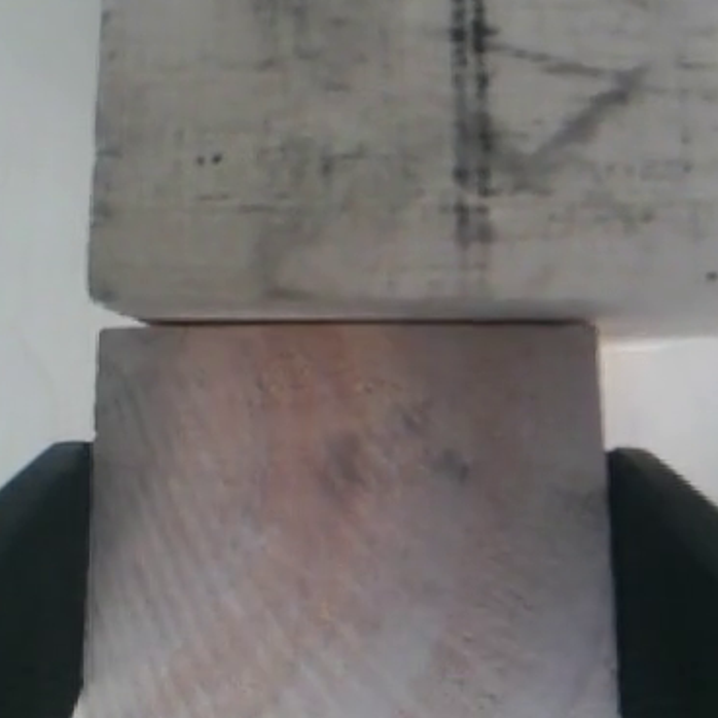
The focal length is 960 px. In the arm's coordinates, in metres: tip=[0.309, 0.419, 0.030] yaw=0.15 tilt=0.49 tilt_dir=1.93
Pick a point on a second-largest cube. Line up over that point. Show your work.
Second-largest cube: pixel (349, 541)
Where the gripper would land: (366, 465)
Error right in the picture: about 0.003 m
Error up in the picture: about 0.000 m
Picture right, in the arm's axes = (cos(yaw), sin(yaw)) = (cos(0.15), sin(0.15)) = (0.989, 0.149)
Picture up, in the arm's axes = (-sin(yaw), cos(yaw)) = (-0.149, 0.989)
Move = error right * picture right + error up * picture up = 0.003 * (0.989, 0.149) + 0.000 * (-0.149, 0.989) = (0.003, 0.000) m
Goal = tip + move = (0.309, 0.419) + (0.003, 0.000) = (0.312, 0.419) m
Length of the move = sqrt(0.003^2 + 0.000^2) = 0.003 m
Lined up before moving (within 0.02 m)? 0.003 < 0.02, so yes
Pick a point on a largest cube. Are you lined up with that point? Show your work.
Largest cube: pixel (475, 55)
Where the gripper would land: (366, 465)
Error right in the picture: about 0.016 m
Error up in the picture: about 0.049 m
Picture right, in the arm's axes = (cos(yaw), sin(yaw)) = (cos(0.15), sin(0.15)) = (0.989, 0.149)
Picture up, in the arm's axes = (-sin(yaw), cos(yaw)) = (-0.149, 0.989)
Move = error right * picture right + error up * picture up = 0.016 * (0.989, 0.149) + 0.049 * (-0.149, 0.989) = (0.009, 0.051) m
Goal = tip + move = (0.309, 0.419) + (0.009, 0.051) = (0.318, 0.470) m
Length of the move = sqrt(0.009^2 + 0.051^2) = 0.052 m
Lined up (within 0.02 m)? 0.052 >= 0.02, so no
